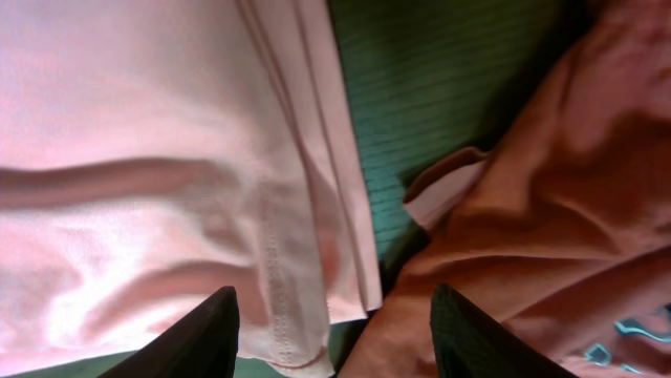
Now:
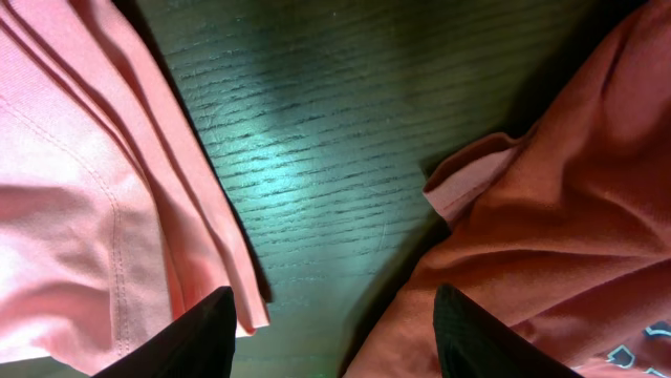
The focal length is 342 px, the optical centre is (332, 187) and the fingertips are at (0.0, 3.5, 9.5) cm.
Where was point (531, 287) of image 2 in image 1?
[505, 290]
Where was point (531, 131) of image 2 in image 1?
[498, 145]
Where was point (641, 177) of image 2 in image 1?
[596, 187]
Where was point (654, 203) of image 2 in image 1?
[609, 209]
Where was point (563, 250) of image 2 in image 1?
[532, 255]
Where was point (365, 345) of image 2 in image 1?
[354, 351]
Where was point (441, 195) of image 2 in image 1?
[420, 206]
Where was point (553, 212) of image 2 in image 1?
[521, 220]
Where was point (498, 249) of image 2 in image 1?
[474, 255]
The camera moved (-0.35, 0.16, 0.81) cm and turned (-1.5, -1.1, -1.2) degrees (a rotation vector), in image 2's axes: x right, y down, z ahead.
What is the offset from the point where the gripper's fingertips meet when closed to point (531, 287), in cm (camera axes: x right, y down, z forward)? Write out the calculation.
Same point in image 1: (505, 290)
Lens distortion: small
Without the rotation = (505, 290) rotated by (1.5, 1.1, 1.2) degrees = (510, 285)
Parallax in x = 510 - 531 = -21 px
Pixels from centre = 510 - 332 = 178 px
Depth = (focal length × move right - pixels from centre × move ahead) / parallax = (342 × (-0.35) - 178 × 0.81) / (-21) = (-119.7 - 144.18) / (-21) = -263.88 / (-21) = 12.6 cm
Right of the camera = (x - centre x) × depth / focal length = (531 - 332) × 12.6 / 342 = 7.3 cm
Down from the camera = (y - centre y) × depth / focal length = (287 - 187) × 12.6 / 342 = 3.7 cm
From the fingertips = (right, down, depth) - fingertips = (7.3, 3.7, 12.6) - (0.0, 3.5, 9.5) = (7.3, 0.2, 3.1) cm
Would the fingertips close on that exact spot? no
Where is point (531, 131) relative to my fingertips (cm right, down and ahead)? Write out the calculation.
Same point in image 1: (498, 145)
Lens distortion: small
Without the rotation = (498, 145) rotated by (1.5, 1.1, 1.2) degrees = (508, 139)
Parallax in x = 508 - 531 = -23 px
Pixels from centre = 508 - 332 = 176 px
Depth = (focal length × move right - pixels from centre × move ahead) / parallax = (342 × (-0.35) - 176 × 0.81) / (-23) = (-119.7 - 142.56) / (-23) = -262.26 / (-23) = 11.4 cm
Right of the camera = (x - centre x) × depth / focal length = (531 - 332) × 11.4 / 342 = 6.6 cm
Down from the camera = (y - centre y) × depth / focal length = (131 - 187) × 11.4 / 342 = -1.9 cm
From the fingertips = (right, down, depth) - fingertips = (6.6, -1.9, 11.4) - (0.0, 3.5, 9.5) = (6.6, -5.4, 1.9) cm
Would the fingertips close on that exact spot? no
